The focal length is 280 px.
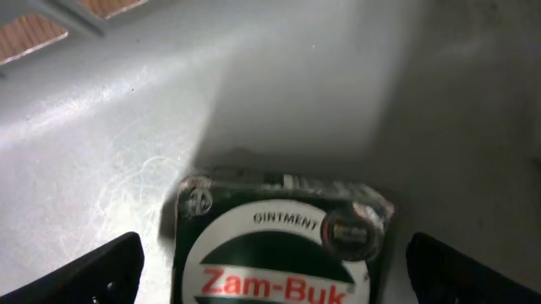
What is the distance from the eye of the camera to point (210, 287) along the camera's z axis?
0.079m

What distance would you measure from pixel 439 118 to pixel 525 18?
0.045 meters

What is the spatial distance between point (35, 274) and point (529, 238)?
0.631ft

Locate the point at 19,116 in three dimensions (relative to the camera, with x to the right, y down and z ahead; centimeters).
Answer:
(-9.5, -1.3, 10.2)

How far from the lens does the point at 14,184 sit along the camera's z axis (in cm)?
10.6

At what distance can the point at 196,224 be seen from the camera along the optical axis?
0.079 meters

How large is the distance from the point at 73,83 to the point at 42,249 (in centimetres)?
6.7

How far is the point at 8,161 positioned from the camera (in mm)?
105

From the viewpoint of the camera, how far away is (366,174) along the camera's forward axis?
10.3 cm

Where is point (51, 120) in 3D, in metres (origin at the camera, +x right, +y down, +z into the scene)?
(-0.084, -0.012, 0.103)

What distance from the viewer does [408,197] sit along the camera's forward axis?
0.103 meters

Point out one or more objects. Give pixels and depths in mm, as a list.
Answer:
- grey basket (101, 144): 104 mm

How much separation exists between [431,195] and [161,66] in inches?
4.40

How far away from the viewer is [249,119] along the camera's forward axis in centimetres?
10.2

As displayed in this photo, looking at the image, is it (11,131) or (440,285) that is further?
(11,131)

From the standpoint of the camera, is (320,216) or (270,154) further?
(270,154)

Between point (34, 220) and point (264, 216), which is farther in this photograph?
point (34, 220)

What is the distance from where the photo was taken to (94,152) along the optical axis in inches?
4.11
